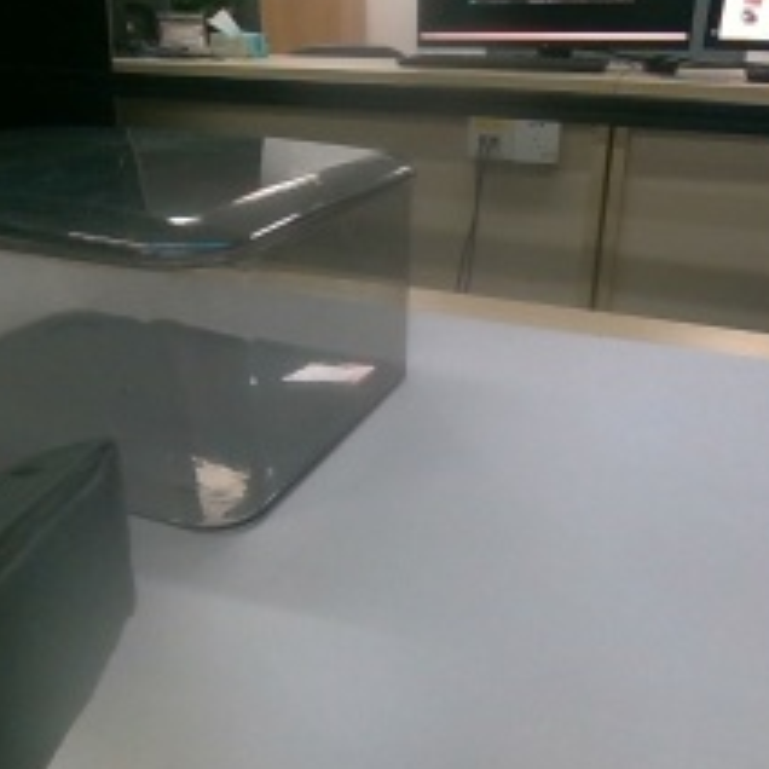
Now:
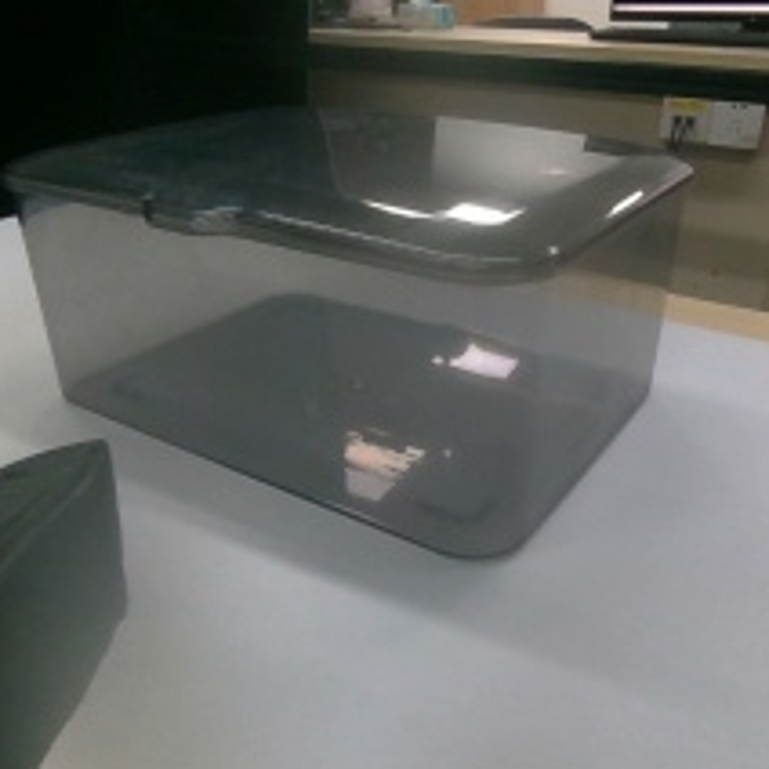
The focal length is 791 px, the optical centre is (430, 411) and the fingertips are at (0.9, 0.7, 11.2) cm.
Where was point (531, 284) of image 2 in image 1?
[236, 269]
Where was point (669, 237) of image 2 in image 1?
[401, 231]
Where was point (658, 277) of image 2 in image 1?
[397, 269]
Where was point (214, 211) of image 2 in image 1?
out of view
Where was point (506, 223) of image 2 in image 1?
[216, 215]
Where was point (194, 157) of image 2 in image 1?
out of view
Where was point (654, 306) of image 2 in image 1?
[396, 295]
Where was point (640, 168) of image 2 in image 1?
[364, 166]
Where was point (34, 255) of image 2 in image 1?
out of view
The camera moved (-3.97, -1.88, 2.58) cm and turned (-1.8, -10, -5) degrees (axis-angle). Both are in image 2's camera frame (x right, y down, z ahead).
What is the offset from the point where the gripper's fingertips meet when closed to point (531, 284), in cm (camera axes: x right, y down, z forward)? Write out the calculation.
In image 1: (236, 269)
Lens distortion: small
With the camera's turn undone = (236, 269) rotated by (1.8, 10, 5) degrees = (391, 237)
Disparity in x = 391 - 531 = -140 px
Pixels from centre = 391 - 430 = -39 px
Depth = (focal length * move right - pixels from centre * move ahead) / disparity = (791 * (-3.97) - (-39) * 2.58) / (-140) = (-3140.27 - (-100.62)) / (-140) = -3039.65 / (-140) = 21.7 cm
Right of the camera = (x - centre x) * depth / focal length = (531 - 430) * 21.7 / 791 = 2.8 cm
Down from the camera = (y - centre y) * depth / focal length = (284 - 411) * 21.7 / 791 = -3.5 cm
Offset = (right, down, depth) - fingertips = (2.8, -3.5, 21.7) - (0.9, 0.7, 11.2) = (1.9, -4.2, 10.5) cm
Between the fingers? no
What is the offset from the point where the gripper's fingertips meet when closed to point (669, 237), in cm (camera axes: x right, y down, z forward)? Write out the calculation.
In image 1: (401, 231)
Lens distortion: small
With the camera's turn undone = (401, 231) rotated by (1.8, 10, 5) degrees = (557, 207)
Disparity in x = 557 - 669 = -112 px
Pixels from centre = 557 - 430 = 127 px
Depth = (focal length * move right - pixels from centre * move ahead) / disparity = (791 * (-3.97) - 127 * 2.58) / (-112) = (-3140.27 - 327.66) / (-112) = -3467.93 / (-112) = 31.0 cm
Right of the camera = (x - centre x) * depth / focal length = (669 - 430) * 31.0 / 791 = 9.4 cm
Down from the camera = (y - centre y) * depth / focal length = (237 - 411) * 31.0 / 791 = -6.8 cm
Offset = (right, down, depth) - fingertips = (9.4, -6.8, 31.0) - (0.9, 0.7, 11.2) = (8.5, -7.5, 19.8) cm
Between the fingers? no
